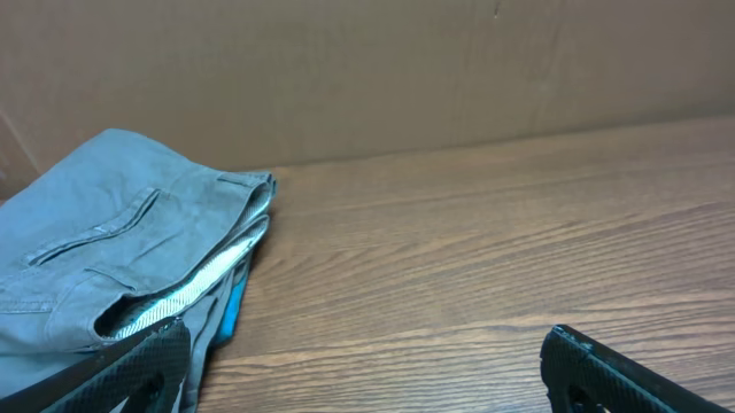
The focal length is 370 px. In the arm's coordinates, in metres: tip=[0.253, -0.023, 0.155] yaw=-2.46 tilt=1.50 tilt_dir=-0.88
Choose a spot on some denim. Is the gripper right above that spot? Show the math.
Denim: pixel (113, 227)
Where the gripper would land: below the image
Gap right in the image: about -0.245 m
Gap up in the image: about 0.223 m
Image right, in the arm's axes = (cos(yaw), sin(yaw)) = (cos(-2.46), sin(-2.46)) = (-0.777, -0.630)
Image up, in the arm's axes = (-sin(yaw), cos(yaw)) = (0.630, -0.777)
Move = gap right * image right + gap up * image up = -0.245 * (-0.777, -0.630) + 0.223 * (0.630, -0.777) = (0.331, -0.019) m
Target = tip + move = (0.253, -0.023) + (0.331, -0.019) = (0.584, -0.042) m
Distance to move = sqrt(0.331^2 + (-0.019)^2) = 0.332 m
Lined up (within 0.02 m)? 0.332 >= 0.02, so no
